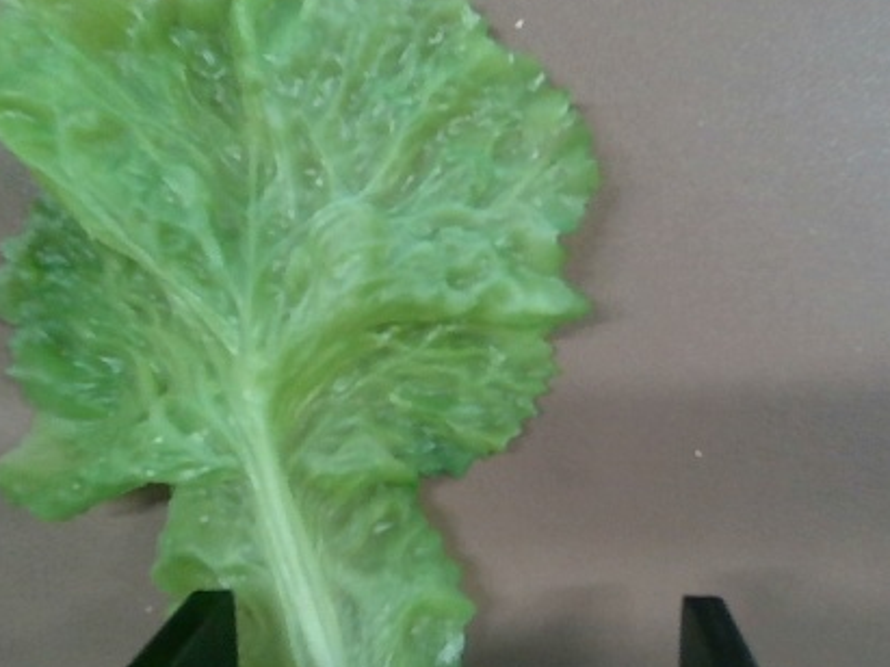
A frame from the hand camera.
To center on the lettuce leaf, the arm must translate left.
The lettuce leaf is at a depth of 15cm.
